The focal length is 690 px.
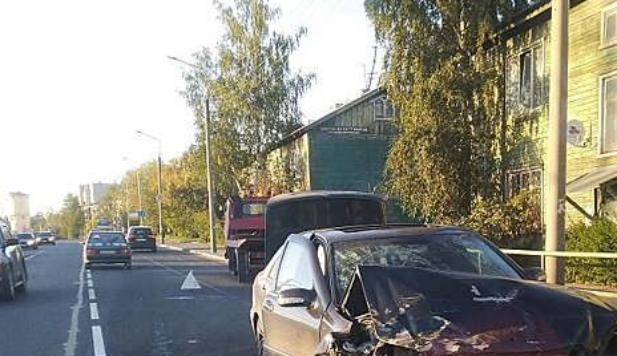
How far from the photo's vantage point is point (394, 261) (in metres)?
5.61

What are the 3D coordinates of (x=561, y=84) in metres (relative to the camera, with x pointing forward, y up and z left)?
(9.64, 1.31, -3.53)

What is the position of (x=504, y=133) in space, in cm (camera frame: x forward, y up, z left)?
(2075, 134, -588)

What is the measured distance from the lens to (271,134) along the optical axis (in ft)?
127

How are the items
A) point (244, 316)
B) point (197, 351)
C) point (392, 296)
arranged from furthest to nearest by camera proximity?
point (244, 316) > point (197, 351) > point (392, 296)

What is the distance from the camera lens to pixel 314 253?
19.3 feet

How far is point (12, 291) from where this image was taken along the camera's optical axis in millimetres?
14188

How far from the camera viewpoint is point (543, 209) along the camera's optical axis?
62.1ft

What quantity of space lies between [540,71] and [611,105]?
3.12 meters

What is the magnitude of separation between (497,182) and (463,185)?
3.82ft

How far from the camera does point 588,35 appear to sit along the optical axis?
56.0 feet

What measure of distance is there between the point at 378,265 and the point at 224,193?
37503mm

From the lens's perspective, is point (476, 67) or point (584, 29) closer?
point (584, 29)

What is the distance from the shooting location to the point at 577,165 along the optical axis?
57.9ft

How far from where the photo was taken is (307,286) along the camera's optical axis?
18.5 feet

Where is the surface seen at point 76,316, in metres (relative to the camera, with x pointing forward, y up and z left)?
(11.81, -2.38, 3.98)

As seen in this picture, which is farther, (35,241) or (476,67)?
(35,241)

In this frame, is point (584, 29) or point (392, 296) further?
point (584, 29)

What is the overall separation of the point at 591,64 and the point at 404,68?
208 inches

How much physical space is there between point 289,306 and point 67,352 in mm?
4338

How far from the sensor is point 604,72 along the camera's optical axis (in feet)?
53.7

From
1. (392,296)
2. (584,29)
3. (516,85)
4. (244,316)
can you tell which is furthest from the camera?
(516,85)

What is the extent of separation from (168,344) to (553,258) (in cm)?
534
